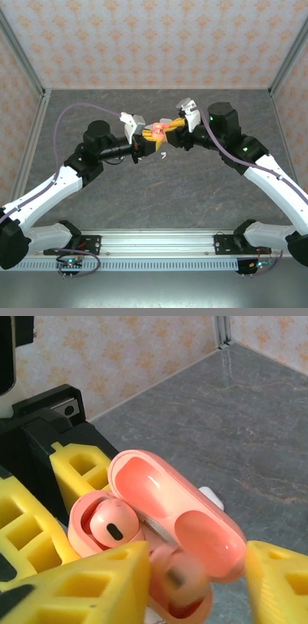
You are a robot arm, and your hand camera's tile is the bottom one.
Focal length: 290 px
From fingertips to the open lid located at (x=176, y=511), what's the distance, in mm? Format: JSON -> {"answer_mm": 16}
